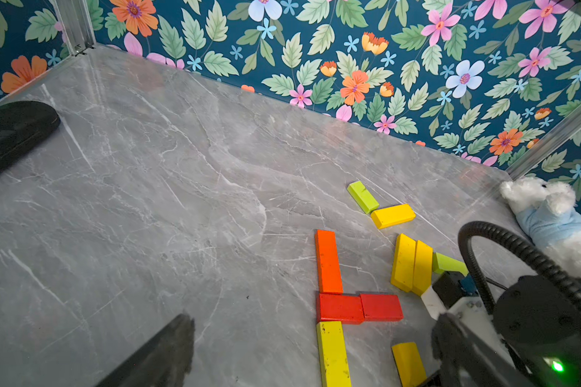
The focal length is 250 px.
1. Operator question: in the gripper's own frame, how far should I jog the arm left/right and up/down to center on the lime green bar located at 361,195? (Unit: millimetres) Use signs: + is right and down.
+80, +138
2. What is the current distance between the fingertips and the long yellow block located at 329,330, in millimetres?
229
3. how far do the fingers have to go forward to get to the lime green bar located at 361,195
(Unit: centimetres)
34.5
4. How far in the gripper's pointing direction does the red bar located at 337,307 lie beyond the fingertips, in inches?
6.0
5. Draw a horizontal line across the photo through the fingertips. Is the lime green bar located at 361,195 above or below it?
above
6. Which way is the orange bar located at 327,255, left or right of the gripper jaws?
right
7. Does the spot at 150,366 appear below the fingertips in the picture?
yes
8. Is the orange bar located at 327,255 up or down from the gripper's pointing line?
down
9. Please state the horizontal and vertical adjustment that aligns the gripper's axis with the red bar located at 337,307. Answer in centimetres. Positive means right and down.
+2.3, +18.4
